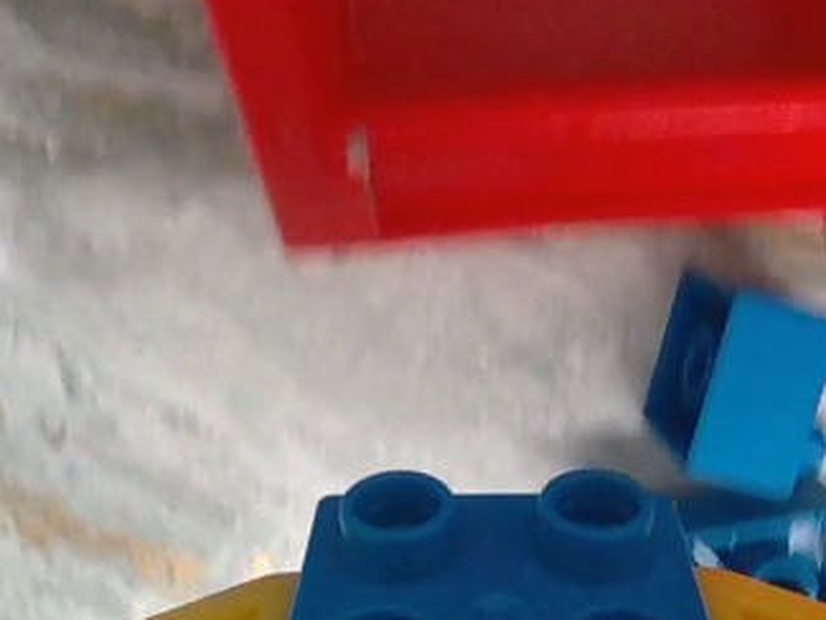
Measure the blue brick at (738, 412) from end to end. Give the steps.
Physical size ≈ 3.2 cm
Opposite edges: (718, 483), (773, 295)
Apparent size = sqrt((773 - 718)^2 + (483 - 295)^2) = 196 px
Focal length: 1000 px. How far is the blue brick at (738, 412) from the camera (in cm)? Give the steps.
Depth = focal length * physical size / apparent size = 1000 * 3.2 / 196 = 16.3 cm
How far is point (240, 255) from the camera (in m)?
0.186
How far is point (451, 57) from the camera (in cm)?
18.1
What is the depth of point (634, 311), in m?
0.193
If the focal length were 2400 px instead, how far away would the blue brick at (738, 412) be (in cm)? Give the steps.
Depth = focal length * physical size / apparent size = 2400 * 3.2 / 196 = 39.2 cm
